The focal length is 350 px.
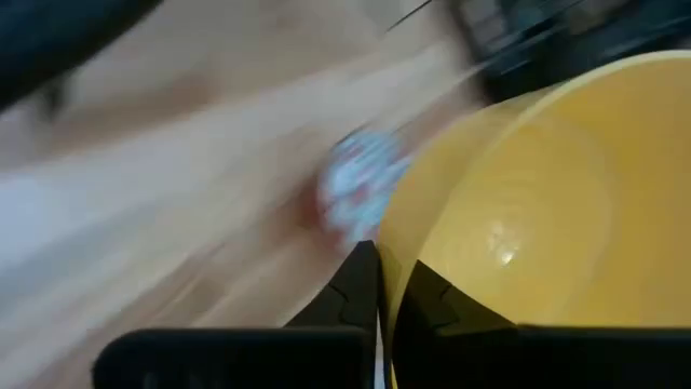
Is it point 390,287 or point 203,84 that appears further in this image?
point 203,84

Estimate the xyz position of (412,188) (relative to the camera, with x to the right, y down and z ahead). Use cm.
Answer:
(1.9, -0.3, 9.9)

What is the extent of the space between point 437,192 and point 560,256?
0.296ft

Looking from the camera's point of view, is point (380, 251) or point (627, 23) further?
point (627, 23)

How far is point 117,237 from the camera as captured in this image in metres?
0.222

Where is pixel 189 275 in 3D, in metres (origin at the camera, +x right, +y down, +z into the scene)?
(-0.112, 0.054, 0.246)

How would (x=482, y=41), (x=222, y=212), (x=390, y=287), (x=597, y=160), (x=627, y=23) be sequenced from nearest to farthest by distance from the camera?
(x=390, y=287) → (x=597, y=160) → (x=222, y=212) → (x=627, y=23) → (x=482, y=41)

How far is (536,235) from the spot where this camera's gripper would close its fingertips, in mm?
71

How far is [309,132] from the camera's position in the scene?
0.349m

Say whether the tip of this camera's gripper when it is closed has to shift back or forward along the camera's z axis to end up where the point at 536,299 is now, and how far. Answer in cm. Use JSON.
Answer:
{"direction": "forward", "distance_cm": 3.0}

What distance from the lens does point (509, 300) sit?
13.8 cm

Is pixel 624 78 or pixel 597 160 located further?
pixel 597 160

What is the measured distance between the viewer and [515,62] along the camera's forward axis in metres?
0.601

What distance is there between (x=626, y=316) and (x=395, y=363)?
0.106 metres

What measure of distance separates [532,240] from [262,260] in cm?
20.8

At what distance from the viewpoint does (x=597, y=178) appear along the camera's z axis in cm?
12.9

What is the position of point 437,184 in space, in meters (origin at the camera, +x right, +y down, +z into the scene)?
(0.022, -0.003, 0.085)

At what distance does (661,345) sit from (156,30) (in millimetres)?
328

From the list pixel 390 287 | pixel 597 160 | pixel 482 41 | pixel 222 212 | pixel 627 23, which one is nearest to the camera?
pixel 390 287

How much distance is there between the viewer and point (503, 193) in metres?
0.128

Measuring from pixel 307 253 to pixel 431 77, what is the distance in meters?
0.361

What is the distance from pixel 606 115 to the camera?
0.361 ft

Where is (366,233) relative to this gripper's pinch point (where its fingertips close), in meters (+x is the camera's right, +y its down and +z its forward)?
(0.006, 0.012, 0.194)

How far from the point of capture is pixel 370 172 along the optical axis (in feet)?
1.065

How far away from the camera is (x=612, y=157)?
0.406ft

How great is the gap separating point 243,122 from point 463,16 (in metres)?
0.523

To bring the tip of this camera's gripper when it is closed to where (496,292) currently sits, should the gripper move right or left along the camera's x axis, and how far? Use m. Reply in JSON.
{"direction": "right", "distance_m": 0.048}
